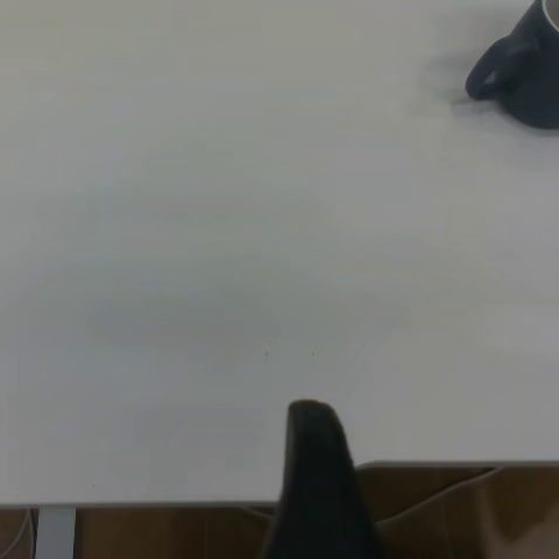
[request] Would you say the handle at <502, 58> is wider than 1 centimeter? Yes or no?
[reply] Yes.
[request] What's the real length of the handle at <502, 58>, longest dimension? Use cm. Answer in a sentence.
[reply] The length of the handle at <502, 58> is about 5.8 centimeters.
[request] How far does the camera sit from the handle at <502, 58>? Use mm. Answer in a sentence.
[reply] The handle at <502, 58> lies at roughly 541 millimeters from the camera.
